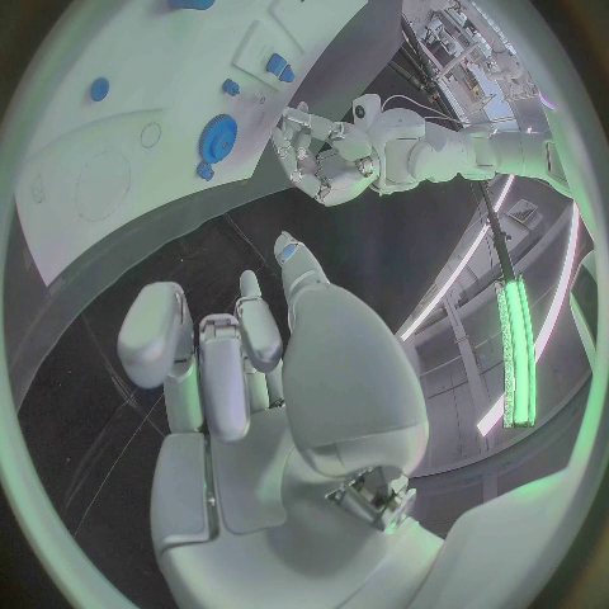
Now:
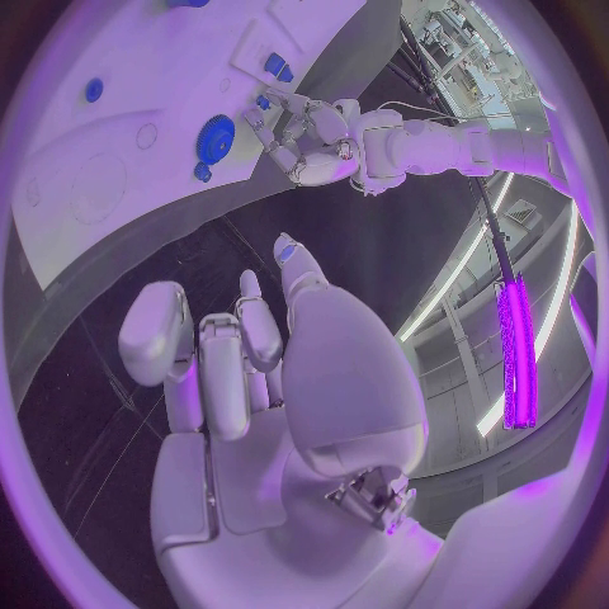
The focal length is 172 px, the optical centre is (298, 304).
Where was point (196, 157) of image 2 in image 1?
[198, 156]
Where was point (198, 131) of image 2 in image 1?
[201, 130]
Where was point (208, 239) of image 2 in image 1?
[210, 237]
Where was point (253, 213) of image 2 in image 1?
[254, 212]
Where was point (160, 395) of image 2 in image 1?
[160, 394]
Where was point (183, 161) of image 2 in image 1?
[186, 160]
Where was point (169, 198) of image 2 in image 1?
[172, 196]
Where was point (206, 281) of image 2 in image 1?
[207, 278]
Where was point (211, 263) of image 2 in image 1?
[212, 261]
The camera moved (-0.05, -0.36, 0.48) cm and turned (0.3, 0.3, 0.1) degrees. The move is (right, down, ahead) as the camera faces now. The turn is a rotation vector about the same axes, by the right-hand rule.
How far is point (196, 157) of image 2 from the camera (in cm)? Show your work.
Match in image 1: (198, 156)
Lens distortion: too large to triangulate
Estimated depth ≈ 17.9 cm
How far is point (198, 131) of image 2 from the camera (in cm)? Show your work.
Match in image 1: (201, 130)
Lens distortion: too large to triangulate
Estimated depth ≈ 15.0 cm
